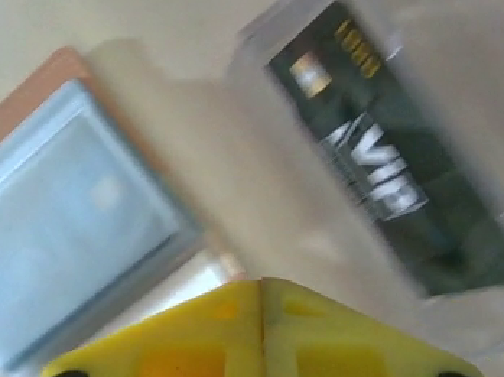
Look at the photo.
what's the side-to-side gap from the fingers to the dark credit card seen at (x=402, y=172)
3.8 cm right or so.
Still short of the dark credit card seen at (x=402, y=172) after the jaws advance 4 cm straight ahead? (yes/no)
Yes.
